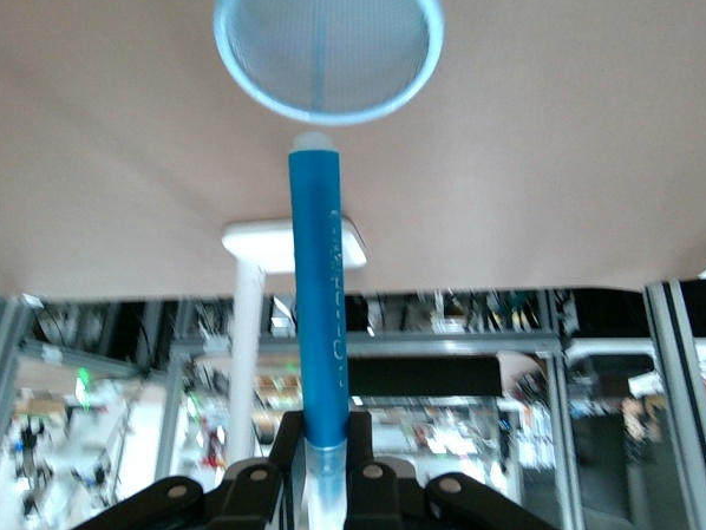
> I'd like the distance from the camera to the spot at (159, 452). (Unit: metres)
1.352
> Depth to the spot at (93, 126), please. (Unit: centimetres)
38.4
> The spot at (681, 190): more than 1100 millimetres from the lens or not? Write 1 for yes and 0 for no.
0
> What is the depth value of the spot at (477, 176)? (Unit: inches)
17.2
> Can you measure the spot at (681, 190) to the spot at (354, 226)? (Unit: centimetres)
34.1
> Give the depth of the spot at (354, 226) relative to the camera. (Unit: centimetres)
54.3
